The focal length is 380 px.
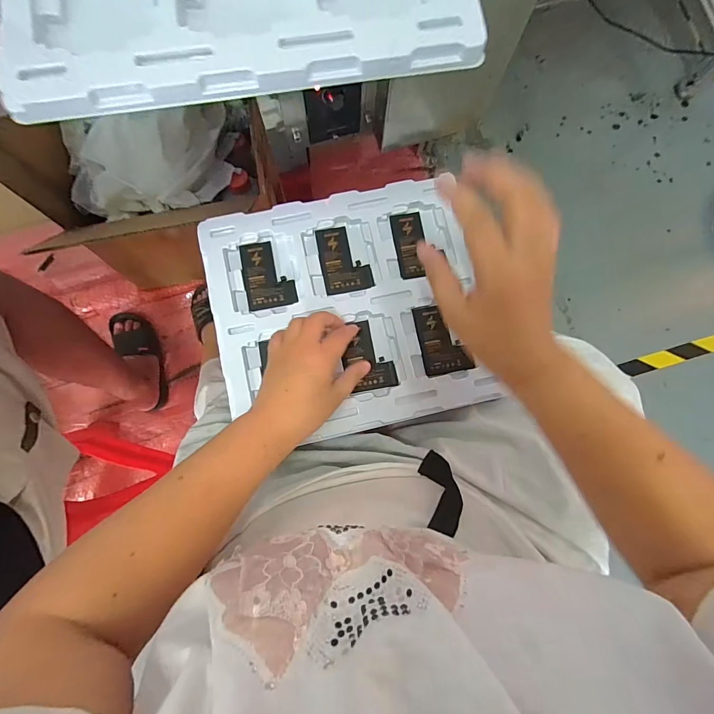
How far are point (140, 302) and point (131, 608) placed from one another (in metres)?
0.869

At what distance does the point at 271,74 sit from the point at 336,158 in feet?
2.739

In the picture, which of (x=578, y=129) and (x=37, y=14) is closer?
(x=37, y=14)

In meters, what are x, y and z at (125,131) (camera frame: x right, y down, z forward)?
(-0.408, -0.399, 0.670)

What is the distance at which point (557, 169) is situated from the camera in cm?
111.5

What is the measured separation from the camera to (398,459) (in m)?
0.413

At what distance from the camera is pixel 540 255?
0.237 metres

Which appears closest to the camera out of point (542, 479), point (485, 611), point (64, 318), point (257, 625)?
point (257, 625)

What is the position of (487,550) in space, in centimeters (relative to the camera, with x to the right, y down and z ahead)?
(10.1, 15.0, 29.5)

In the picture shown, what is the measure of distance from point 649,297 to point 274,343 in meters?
1.154

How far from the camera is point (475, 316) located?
25.7 cm

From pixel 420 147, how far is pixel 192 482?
1.035 meters

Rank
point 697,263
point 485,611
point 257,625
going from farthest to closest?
point 697,263 → point 485,611 → point 257,625

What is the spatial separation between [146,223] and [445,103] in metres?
0.544

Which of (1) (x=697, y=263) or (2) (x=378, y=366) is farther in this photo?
(1) (x=697, y=263)

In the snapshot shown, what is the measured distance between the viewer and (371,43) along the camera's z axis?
0.812 feet

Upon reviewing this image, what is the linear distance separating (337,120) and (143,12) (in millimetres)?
199

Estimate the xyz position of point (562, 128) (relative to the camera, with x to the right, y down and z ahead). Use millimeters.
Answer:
(606, -673, 1117)

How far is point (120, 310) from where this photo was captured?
947 mm

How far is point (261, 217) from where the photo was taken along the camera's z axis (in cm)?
45.3

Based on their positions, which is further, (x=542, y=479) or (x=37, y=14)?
(x=542, y=479)

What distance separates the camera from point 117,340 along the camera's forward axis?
3.205 ft

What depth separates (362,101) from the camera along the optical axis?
1.315 ft
